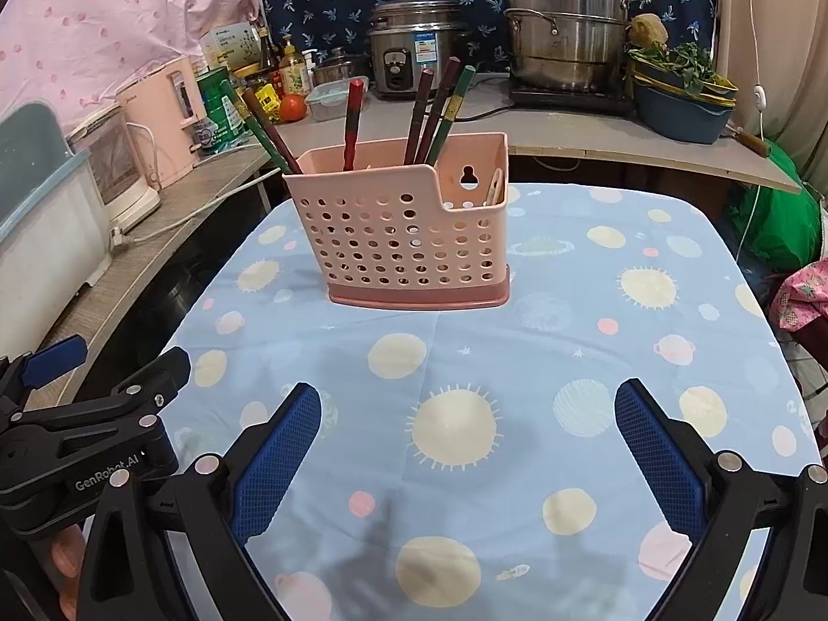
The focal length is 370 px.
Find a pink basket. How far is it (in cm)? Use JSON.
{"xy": [396, 236], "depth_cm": 29.4}
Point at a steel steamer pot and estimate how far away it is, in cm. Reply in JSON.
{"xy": [566, 1], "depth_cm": 54.1}
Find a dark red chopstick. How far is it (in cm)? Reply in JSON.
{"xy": [356, 86], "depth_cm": 19.1}
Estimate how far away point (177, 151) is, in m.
0.526
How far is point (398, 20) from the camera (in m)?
0.679
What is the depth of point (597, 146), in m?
0.560
